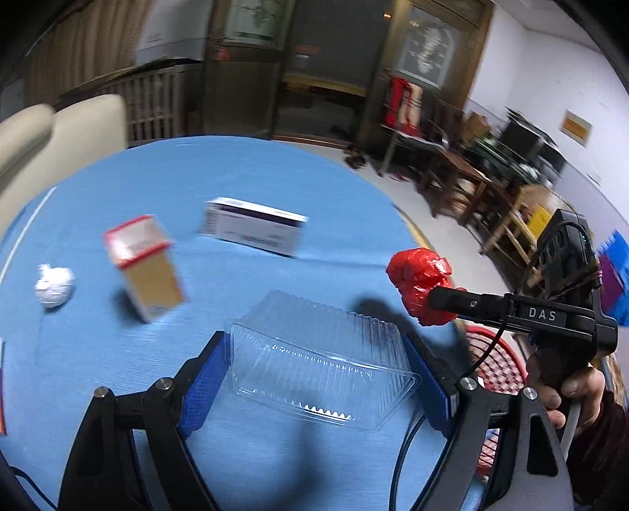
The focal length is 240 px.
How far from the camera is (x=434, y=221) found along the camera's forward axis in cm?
170.4

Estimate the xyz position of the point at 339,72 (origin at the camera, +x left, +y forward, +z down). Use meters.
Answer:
(-0.262, 1.844, -2.019)

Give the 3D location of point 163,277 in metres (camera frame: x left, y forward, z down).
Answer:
(0.126, 0.175, 0.006)

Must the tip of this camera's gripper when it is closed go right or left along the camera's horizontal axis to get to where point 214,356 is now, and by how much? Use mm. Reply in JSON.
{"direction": "left", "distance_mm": 41}

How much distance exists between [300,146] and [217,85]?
3.688 ft

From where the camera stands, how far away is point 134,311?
191mm

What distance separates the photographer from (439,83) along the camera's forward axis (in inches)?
69.96

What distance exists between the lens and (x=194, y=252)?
10.18 inches

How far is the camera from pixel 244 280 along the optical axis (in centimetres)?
24.7

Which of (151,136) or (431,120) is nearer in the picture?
(151,136)

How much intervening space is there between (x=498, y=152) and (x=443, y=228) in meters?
1.133

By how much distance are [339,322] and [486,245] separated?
6.313 feet

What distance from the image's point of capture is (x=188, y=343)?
0.615ft

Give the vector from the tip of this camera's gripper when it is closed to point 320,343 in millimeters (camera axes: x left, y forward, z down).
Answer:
(-3, -34, -5)

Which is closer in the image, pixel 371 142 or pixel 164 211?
pixel 164 211

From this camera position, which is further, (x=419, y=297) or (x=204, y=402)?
(x=419, y=297)

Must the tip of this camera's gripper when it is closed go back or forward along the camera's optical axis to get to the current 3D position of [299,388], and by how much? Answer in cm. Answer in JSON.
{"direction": "back", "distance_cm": 2.7}

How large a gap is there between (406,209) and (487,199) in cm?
87.0

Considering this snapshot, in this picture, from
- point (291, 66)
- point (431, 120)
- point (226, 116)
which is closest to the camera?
point (226, 116)

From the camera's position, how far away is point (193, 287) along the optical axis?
0.227m

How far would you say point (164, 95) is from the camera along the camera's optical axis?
1.215m

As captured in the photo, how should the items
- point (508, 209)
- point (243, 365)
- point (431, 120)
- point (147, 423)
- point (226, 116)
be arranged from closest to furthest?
point (147, 423), point (243, 365), point (508, 209), point (226, 116), point (431, 120)

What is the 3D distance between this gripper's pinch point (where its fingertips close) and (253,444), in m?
0.107

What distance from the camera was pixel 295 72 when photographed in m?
1.825

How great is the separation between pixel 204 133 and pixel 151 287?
5.954 ft

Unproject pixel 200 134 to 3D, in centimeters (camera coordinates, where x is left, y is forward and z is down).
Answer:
(87.2, 149.8, -104.0)

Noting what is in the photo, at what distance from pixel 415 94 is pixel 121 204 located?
254.8cm
